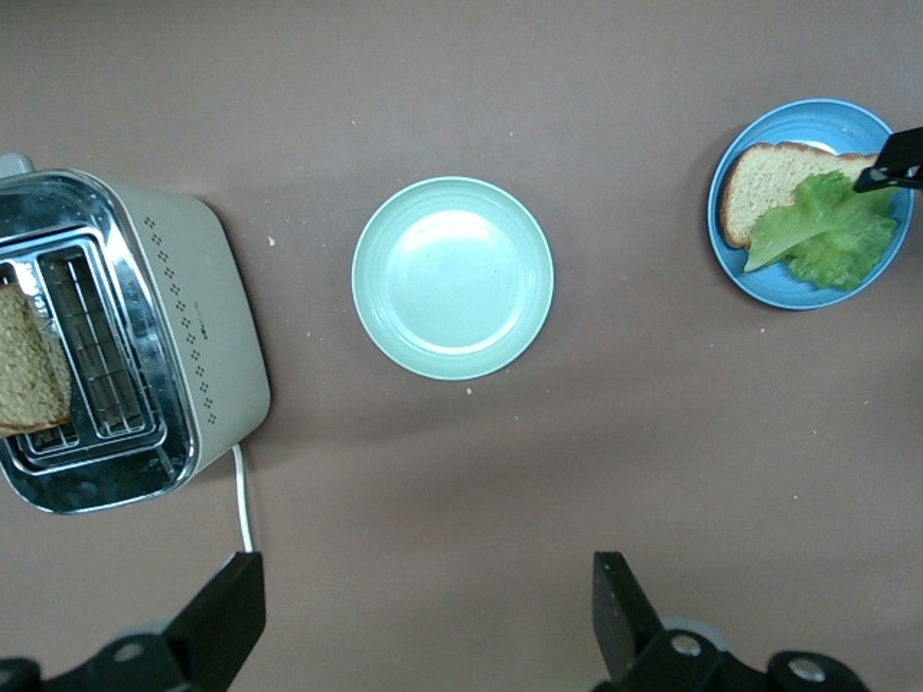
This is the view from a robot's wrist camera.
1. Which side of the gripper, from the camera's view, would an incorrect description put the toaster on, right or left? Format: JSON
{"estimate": "right"}
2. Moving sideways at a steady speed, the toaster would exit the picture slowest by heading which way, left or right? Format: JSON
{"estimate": "right"}
